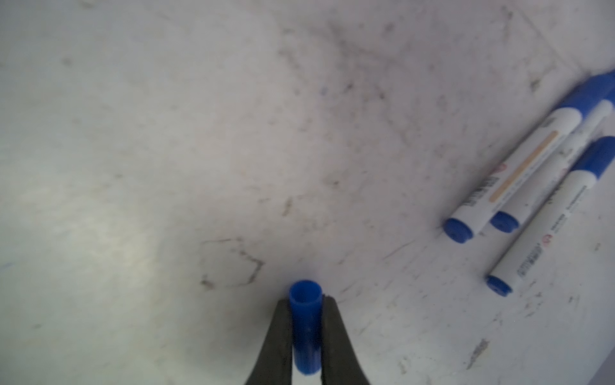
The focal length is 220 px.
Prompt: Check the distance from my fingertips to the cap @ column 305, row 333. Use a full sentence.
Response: The distance separating the cap @ column 305, row 333 from the fingertips is 1 cm.

